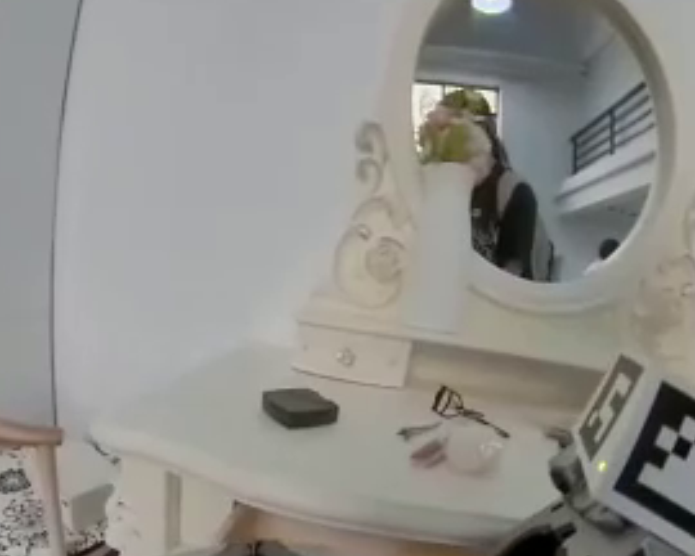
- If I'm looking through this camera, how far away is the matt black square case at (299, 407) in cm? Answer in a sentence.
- It's 37.2 centimeters away.
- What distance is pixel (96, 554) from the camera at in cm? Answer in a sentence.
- I'd estimate 47.7 centimeters.
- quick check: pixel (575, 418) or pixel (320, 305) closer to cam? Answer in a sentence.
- It looks like pixel (575, 418) is nearer.
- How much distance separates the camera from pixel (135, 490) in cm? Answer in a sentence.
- It's about 30.7 centimeters away.
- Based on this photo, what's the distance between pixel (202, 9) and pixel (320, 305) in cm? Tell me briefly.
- roughly 68.3 centimeters
